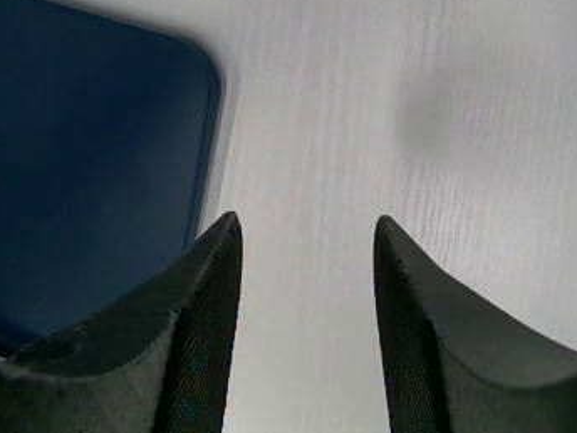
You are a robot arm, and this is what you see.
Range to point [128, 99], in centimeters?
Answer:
29 centimeters
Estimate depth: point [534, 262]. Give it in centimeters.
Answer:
25 centimeters
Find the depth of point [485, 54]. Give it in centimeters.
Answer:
23 centimeters
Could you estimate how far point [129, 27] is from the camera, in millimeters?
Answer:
280 millimeters
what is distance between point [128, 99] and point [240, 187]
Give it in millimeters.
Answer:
64 millimeters
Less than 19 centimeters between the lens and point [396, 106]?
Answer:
no
